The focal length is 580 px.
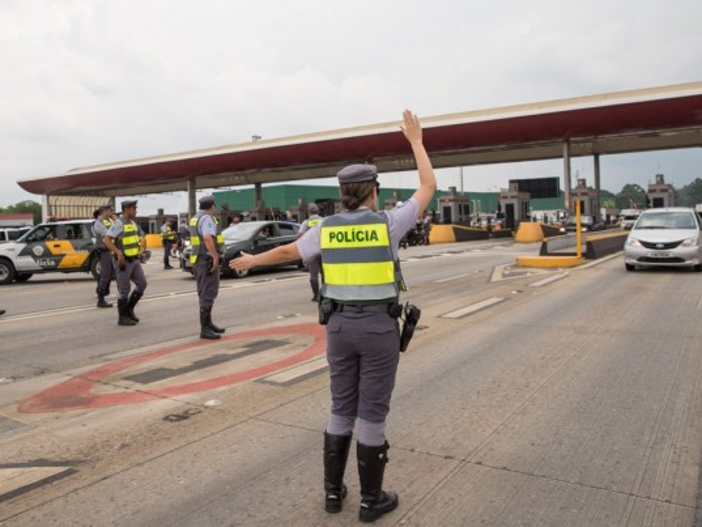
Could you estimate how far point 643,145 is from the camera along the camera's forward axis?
40891 mm

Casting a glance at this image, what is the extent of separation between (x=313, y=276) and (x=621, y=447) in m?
7.25

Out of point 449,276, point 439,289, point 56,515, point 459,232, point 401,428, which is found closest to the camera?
point 56,515

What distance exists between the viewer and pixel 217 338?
747cm

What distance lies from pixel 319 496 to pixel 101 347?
196 inches

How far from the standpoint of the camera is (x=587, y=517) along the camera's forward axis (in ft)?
9.63

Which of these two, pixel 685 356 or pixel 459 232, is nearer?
pixel 685 356

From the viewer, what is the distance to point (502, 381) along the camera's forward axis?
534 cm

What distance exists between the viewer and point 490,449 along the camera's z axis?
379 centimetres

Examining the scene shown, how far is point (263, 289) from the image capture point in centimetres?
1304

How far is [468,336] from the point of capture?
7307 millimetres

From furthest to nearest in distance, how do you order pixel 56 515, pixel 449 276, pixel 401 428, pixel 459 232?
pixel 459 232 → pixel 449 276 → pixel 401 428 → pixel 56 515

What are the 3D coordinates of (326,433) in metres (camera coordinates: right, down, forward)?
(-0.13, 0.91, 3.08)

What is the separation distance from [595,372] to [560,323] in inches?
102

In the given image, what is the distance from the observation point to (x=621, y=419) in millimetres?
4346

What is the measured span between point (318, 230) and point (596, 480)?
7.06 ft

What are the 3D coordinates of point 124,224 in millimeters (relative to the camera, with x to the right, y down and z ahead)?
(-3514, -610, 8953)

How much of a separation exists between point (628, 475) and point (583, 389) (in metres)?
1.72

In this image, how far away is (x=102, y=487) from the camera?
3.31 meters

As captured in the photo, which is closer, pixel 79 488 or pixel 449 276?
pixel 79 488

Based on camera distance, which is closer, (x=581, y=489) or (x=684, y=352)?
(x=581, y=489)

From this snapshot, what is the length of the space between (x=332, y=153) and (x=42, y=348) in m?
31.0

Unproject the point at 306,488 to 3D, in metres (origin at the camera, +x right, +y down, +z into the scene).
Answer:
(-0.25, 1.28, 3.28)
